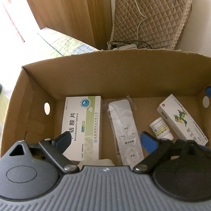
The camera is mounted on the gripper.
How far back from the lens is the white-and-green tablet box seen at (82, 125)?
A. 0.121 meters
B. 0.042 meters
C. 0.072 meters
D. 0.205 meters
D

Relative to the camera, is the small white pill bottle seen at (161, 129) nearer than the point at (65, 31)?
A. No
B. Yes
B

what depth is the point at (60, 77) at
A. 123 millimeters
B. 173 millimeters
B

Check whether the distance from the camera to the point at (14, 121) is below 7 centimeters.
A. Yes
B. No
B

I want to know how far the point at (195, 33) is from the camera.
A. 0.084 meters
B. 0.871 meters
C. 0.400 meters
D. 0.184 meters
C

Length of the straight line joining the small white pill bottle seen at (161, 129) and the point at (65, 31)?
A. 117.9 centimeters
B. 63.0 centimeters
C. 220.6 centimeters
B

